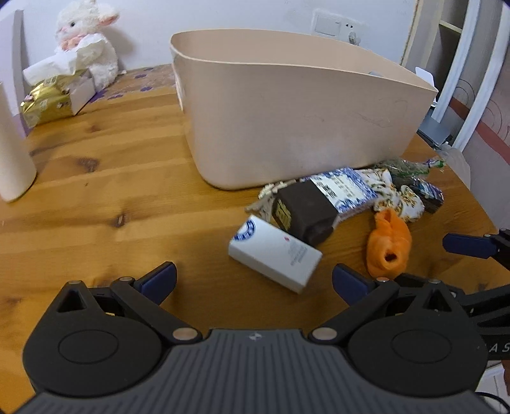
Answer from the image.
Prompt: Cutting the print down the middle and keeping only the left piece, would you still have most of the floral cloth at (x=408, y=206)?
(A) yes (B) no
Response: (B)

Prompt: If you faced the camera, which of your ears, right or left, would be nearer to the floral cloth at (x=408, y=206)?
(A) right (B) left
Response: (B)

